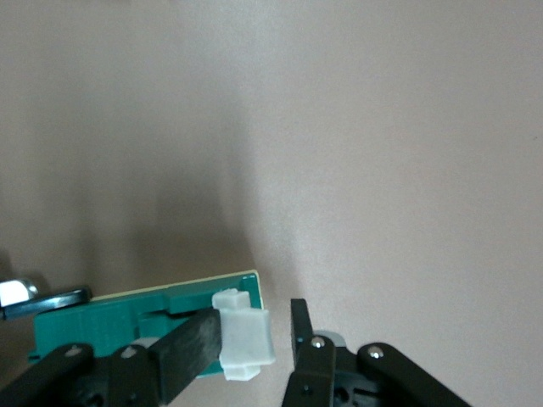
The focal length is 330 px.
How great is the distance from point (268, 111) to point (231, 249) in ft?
0.312

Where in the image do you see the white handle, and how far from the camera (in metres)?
(247, 344), 0.145 metres

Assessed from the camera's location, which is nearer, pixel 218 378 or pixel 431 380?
pixel 431 380

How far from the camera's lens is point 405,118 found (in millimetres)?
231

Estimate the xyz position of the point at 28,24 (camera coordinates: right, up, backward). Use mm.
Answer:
(-156, 115, -207)

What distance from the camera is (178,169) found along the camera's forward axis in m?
0.210

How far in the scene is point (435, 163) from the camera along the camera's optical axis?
231 mm

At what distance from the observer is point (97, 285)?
0.198 meters

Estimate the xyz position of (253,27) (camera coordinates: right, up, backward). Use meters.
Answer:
(-0.014, 0.122, -0.224)

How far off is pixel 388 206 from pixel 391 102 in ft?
0.244

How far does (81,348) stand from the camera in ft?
0.358

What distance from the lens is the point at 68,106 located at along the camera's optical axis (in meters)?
0.205

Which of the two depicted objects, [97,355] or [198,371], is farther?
[97,355]

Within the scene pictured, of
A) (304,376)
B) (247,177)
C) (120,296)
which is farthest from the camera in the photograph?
(247,177)

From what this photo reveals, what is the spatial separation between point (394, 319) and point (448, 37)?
208mm

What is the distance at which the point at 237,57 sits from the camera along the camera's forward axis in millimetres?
221

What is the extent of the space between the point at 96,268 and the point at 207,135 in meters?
0.108

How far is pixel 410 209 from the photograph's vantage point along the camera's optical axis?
22.6 centimetres
